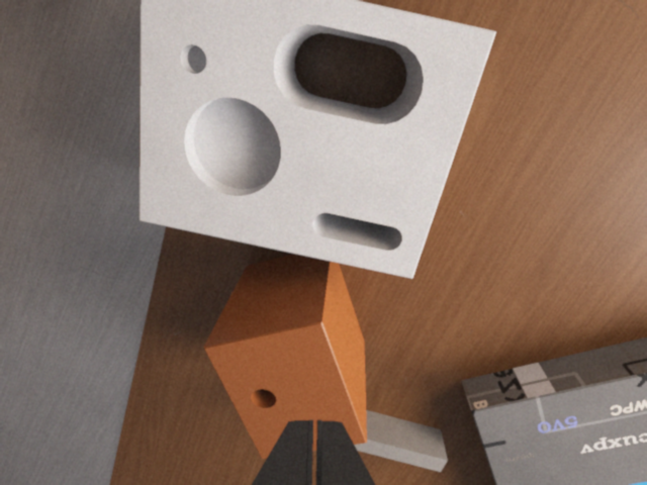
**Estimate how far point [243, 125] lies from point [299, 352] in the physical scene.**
~8.6 cm

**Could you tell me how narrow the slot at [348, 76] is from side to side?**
~2.5 cm

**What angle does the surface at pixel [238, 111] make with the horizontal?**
~0 degrees

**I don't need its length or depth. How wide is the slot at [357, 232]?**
~1.0 cm

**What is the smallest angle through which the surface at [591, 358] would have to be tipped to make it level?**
~90 degrees

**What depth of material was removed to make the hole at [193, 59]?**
~0.6 cm

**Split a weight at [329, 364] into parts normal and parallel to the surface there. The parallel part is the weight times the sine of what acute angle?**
~0 degrees

